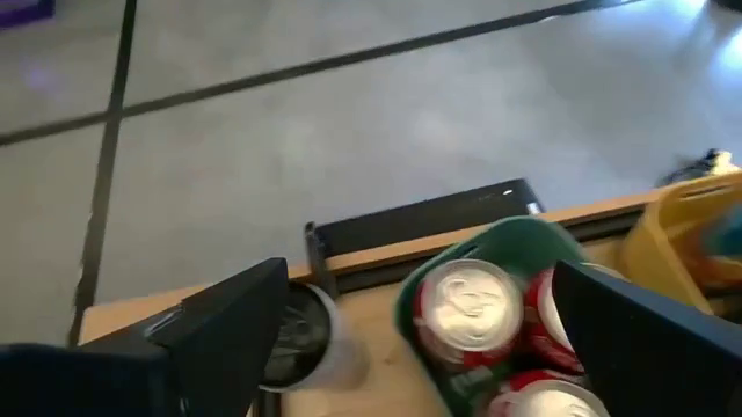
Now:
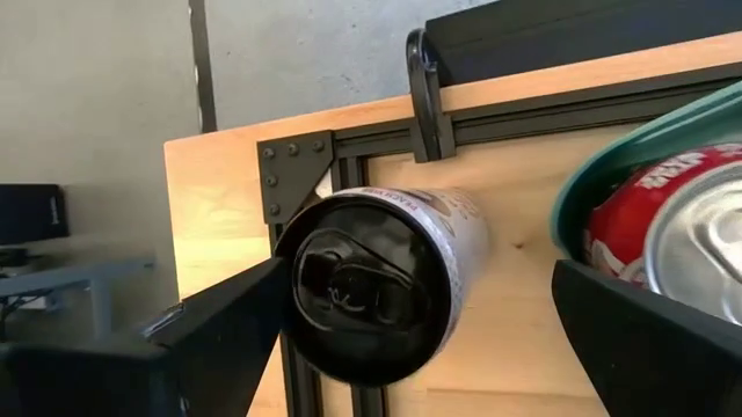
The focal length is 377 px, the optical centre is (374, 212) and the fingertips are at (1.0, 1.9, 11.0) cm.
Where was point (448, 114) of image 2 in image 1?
[332, 272]
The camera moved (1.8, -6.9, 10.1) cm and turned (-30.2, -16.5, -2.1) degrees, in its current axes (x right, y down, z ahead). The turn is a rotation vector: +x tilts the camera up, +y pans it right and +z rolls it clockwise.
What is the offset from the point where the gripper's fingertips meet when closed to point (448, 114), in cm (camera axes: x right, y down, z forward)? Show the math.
In image 1: (332, 272)
Lens distortion: small
Corrected for the turn = (332, 272) rotated by (30.2, 16.5, 2.1) degrees = (447, 65)
Parallax in y = 65 - 114 = -49 px
Pixels from centre = 65 - 212 = -147 px
Depth = (focal length * move down - pixels from centre * move ahead) / parallax = (377 * (-6.9) - (-147) * 10.1) / (-49) = (-2601.3 - (-1484.7)) / (-49) = -1116.6 / (-49) = 22.8 cm
Right of the camera = (x - centre x) * depth / focal length = (448 - 374) * 22.8 / 377 = 4.5 cm
Down from the camera = (y - centre y) * depth / focal length = (114 - 212) * 22.8 / 377 = -5.9 cm
Offset = (right, down, depth) - fingertips = (4.5, -5.9, 22.8) - (1.0, 1.9, 11.0) = (3.5, -7.8, 11.8) cm
Between the fingers? no
